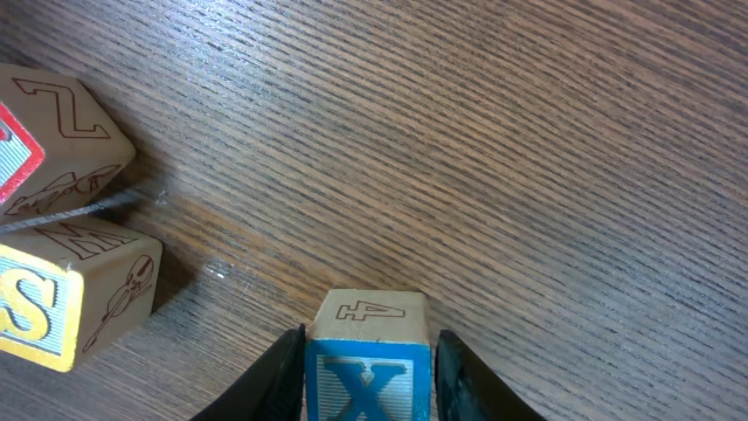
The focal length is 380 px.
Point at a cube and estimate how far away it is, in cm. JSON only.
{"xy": [367, 357], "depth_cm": 8.3}
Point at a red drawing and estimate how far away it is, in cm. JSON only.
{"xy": [131, 291], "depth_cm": 11.1}
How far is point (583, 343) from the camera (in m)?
0.112
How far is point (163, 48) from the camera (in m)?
0.109
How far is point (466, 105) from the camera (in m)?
0.103
